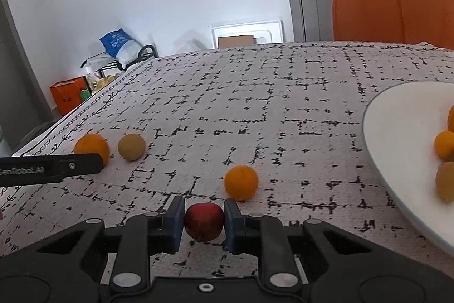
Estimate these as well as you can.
The span of the small orange fruit at <241, 181> from edge to edge is 0.9 inches.
Between the small orange fruit at <241, 181> and the red fruit at <203, 218>, the lens is nearest to the red fruit.
From where the picture was taken, the white plate at <404, 120> is about 7.2 inches away.
